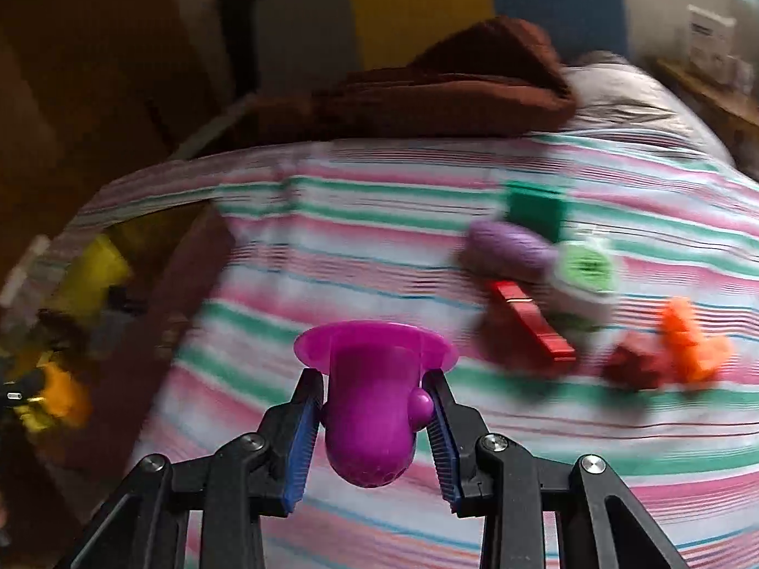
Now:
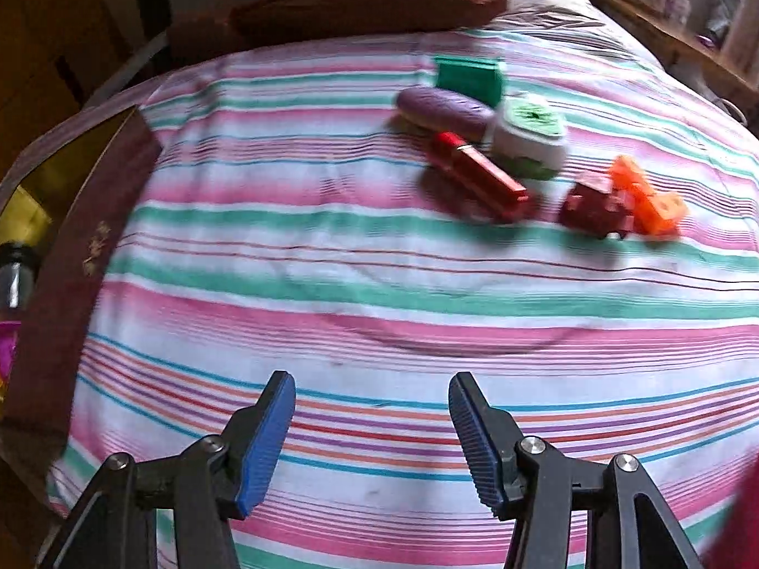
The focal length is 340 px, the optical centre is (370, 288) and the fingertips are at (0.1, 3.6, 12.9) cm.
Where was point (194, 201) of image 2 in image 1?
[262, 310]
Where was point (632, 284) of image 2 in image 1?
[656, 441]
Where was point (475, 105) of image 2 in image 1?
[534, 245]
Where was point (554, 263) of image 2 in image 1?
[586, 421]
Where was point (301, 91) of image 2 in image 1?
[374, 203]
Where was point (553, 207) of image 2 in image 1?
[598, 359]
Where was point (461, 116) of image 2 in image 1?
[519, 259]
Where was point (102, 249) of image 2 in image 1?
[173, 337]
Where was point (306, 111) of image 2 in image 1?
[377, 230]
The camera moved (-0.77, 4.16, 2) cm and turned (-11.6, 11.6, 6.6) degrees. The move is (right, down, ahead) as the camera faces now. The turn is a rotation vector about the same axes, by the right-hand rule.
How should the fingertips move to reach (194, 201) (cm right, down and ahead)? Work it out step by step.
Same point in image 1: (262, 310)
Lens distortion: too large to triangulate
Depth by eye: about 20.8 cm
Right of the camera: about -12.3 cm
Down from the camera: about -6.1 cm
Offset = (right, down, depth) - fingertips = (-12.3, -6.1, 20.8) - (0.1, 3.6, 12.9) = (-12.4, -9.7, 7.9) cm
If I closed now, would that point be between the fingertips? no
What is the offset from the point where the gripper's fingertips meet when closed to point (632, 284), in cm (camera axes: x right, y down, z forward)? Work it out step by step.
Same point in image 1: (656, 441)
Lens distortion: too large to triangulate
Depth by eye: about 15.2 cm
Right of the camera: about 15.0 cm
Down from the camera: about -0.2 cm
Offset = (right, down, depth) - fingertips = (15.0, -0.2, 15.2) - (0.1, 3.6, 12.9) = (14.9, -3.8, 2.3) cm
If I closed now, would that point be between the fingertips? no
